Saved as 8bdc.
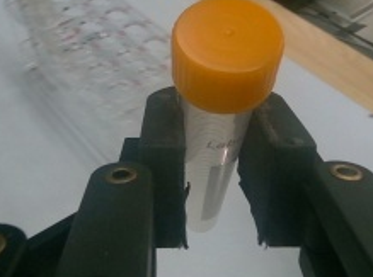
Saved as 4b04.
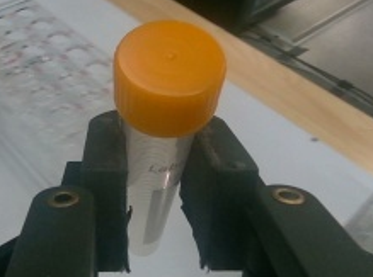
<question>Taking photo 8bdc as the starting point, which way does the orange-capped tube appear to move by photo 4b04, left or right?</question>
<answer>left</answer>
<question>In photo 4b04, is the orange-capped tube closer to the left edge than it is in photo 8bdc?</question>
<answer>yes</answer>
